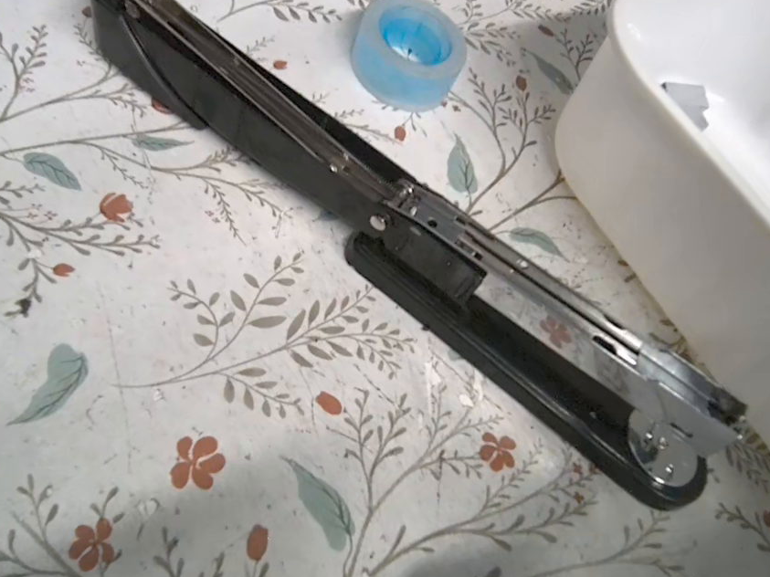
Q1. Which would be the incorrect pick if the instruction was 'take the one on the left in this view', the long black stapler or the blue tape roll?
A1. the long black stapler

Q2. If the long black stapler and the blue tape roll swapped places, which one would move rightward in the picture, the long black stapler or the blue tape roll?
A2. the blue tape roll

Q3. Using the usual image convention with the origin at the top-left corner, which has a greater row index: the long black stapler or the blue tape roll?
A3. the long black stapler

